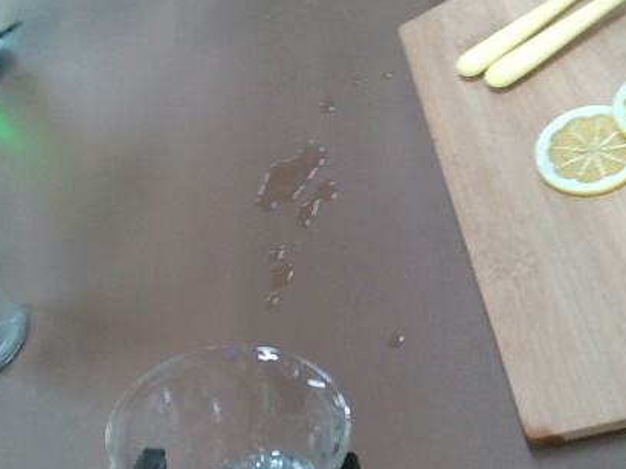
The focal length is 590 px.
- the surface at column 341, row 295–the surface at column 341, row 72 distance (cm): 21.0
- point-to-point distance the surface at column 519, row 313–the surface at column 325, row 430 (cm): 18.0
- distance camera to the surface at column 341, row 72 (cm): 50.8
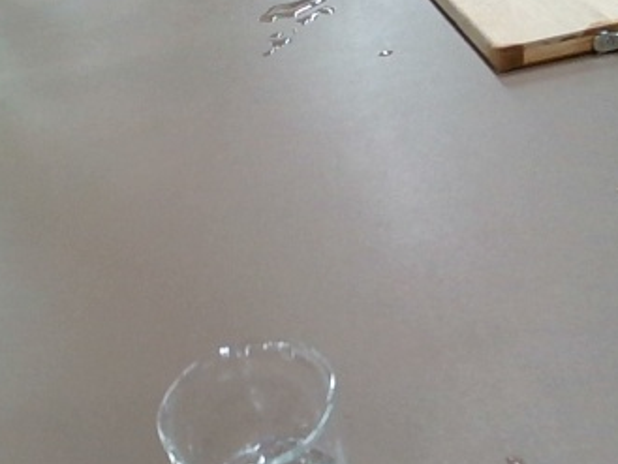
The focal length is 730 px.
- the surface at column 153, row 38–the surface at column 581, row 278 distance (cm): 51.3
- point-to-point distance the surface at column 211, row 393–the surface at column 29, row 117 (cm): 39.0
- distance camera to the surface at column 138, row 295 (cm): 34.1
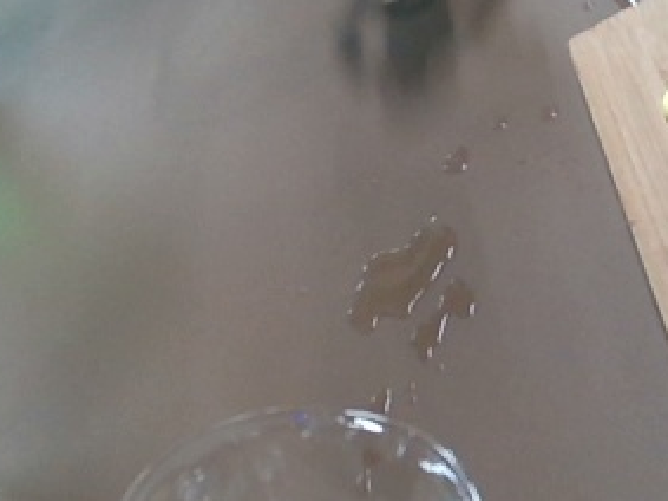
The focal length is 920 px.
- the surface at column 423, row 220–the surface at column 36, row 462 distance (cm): 27.3
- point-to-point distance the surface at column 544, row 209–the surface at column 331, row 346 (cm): 12.4
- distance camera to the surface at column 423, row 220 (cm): 46.8
